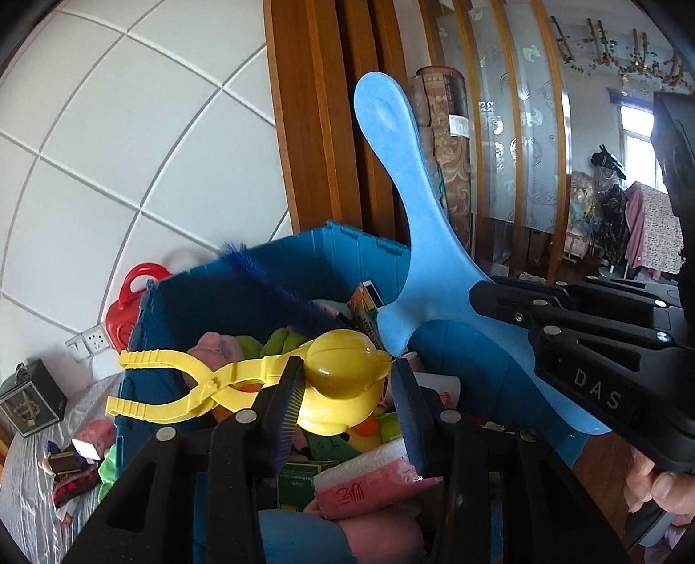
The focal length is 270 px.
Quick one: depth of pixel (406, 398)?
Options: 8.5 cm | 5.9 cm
8.5 cm
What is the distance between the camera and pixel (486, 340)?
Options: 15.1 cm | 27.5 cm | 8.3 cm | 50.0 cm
27.5 cm
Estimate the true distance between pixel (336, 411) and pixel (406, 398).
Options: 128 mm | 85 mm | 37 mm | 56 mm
37 mm
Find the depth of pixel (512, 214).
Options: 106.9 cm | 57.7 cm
106.9 cm
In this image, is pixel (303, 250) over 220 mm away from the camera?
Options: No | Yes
Yes
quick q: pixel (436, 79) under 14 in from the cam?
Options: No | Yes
No
